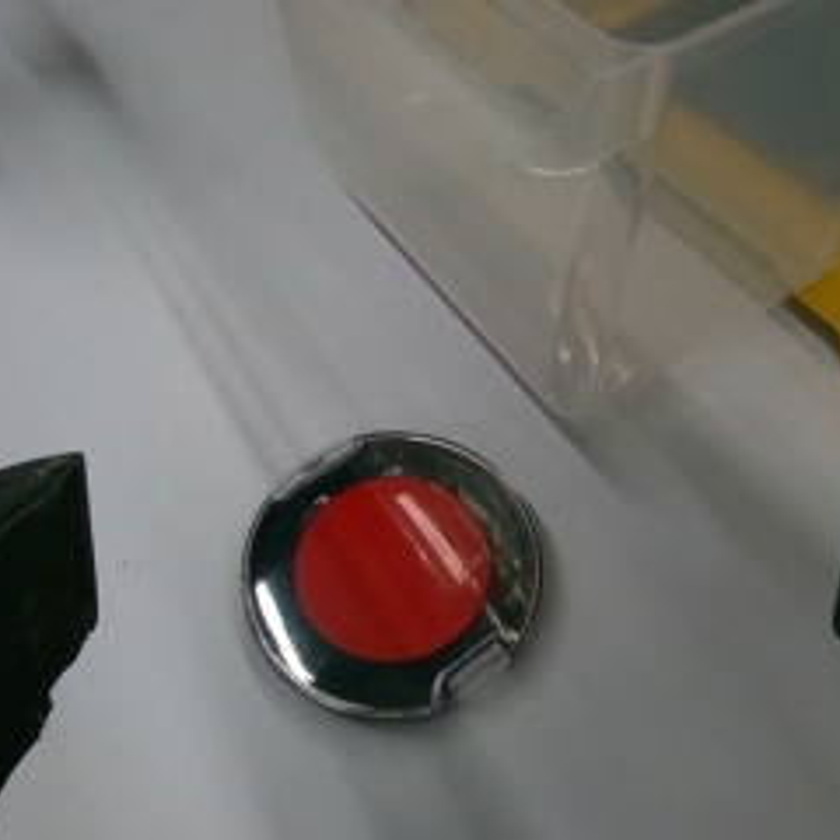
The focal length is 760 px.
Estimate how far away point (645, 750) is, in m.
0.141
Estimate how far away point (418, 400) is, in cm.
18.8
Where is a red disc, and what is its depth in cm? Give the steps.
Position in the image: (390, 551)
Endpoints: (295, 568), (488, 568)
Span in the image = 488 - 295 = 193 px
True span: about 3.9 cm
Depth = focal length * true span / span in the image = 760 * 3.9 / 193 = 15.4 cm
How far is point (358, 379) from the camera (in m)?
0.193
